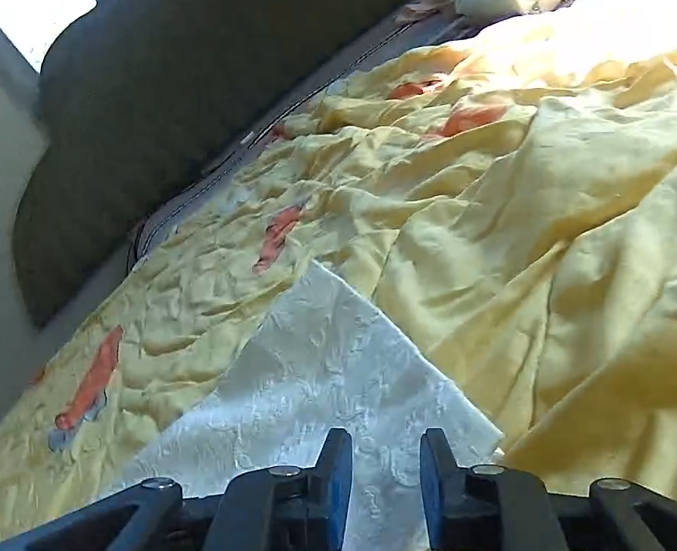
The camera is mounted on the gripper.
- Between the surface at column 143, row 295 and the surface at column 537, row 452, how far is it? Use cm. Number only.
= 61.5
- Could you check which is nearer to the camera, the surface at column 170, row 6 or the surface at column 233, row 185?
= surface at column 233, row 185
- Which of the surface at column 556, row 437 or the surface at column 143, row 295 is the shorter distance from the camera?
= surface at column 556, row 437
- Range to the surface at column 36, row 257? Use cm. Number only.
= 142.9
